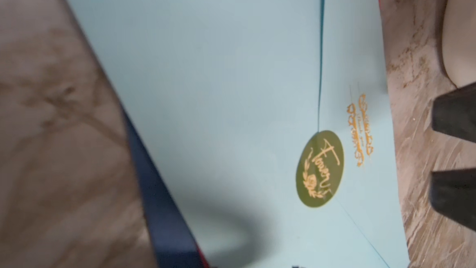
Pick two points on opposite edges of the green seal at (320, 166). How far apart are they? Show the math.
Physical size ~ 3.2 cm
Opposite edges: (310, 206), (330, 131)
Apparent size = sqrt((330 - 310)**2 + (206 - 131)**2) = 78 px
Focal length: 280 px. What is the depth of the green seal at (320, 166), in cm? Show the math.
Depth = focal length * physical size / apparent size = 280 * 3.2 / 78 = 11.5 cm
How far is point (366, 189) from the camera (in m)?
0.15
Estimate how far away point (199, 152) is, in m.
0.08
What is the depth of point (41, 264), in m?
0.07
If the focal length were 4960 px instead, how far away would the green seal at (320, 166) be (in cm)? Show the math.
Depth = focal length * physical size / apparent size = 4960 * 3.2 / 78 = 203.5 cm
